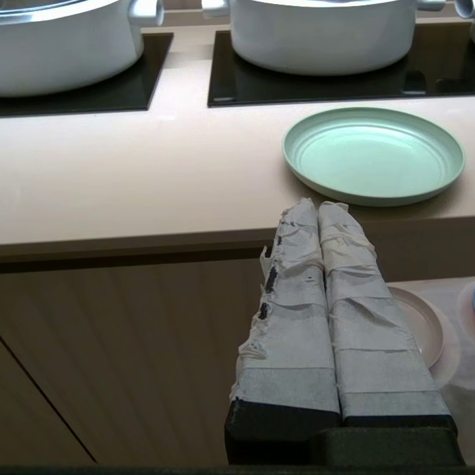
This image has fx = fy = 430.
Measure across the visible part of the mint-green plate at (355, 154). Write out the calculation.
Real size ~ 19.8 cm
Edges: (281, 148), (464, 165)
Size in the image = sqrt((464 - 281)**2 + (165 - 148)**2) = 184 px
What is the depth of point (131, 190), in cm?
46.7
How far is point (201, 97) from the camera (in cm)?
64.6
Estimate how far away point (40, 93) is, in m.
0.644
